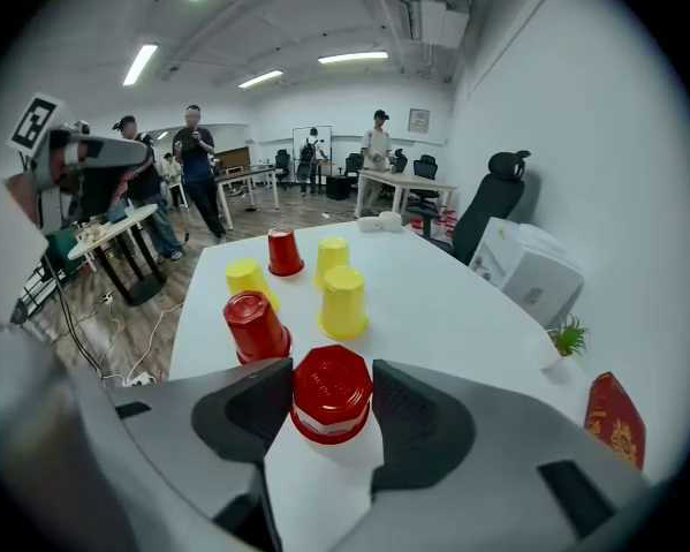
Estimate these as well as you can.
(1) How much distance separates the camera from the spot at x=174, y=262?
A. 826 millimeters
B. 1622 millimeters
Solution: B
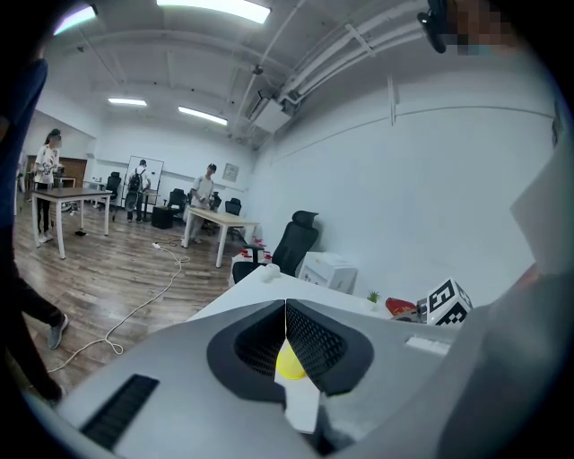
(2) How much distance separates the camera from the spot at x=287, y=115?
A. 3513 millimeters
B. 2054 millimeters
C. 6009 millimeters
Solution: B
